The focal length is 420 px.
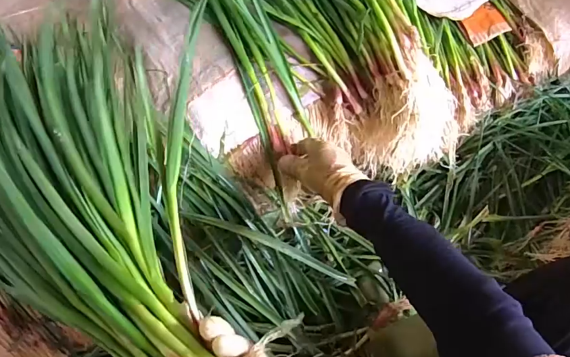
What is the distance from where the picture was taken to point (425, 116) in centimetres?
64.3

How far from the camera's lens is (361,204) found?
430 mm

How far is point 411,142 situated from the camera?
2.155 feet

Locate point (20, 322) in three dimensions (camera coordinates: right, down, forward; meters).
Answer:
(-0.358, 0.185, 0.450)

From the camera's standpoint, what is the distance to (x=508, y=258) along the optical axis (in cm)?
67.8

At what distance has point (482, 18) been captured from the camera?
755 millimetres

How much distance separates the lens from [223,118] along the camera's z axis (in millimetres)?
545

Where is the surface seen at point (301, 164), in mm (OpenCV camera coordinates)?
(22, -19, 549)

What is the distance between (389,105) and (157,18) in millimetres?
358

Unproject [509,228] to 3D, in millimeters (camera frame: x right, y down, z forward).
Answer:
(420, 87, 692)

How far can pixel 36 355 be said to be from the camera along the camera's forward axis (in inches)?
17.84

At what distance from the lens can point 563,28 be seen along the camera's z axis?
2.408 feet

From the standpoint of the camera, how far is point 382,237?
1.355 feet
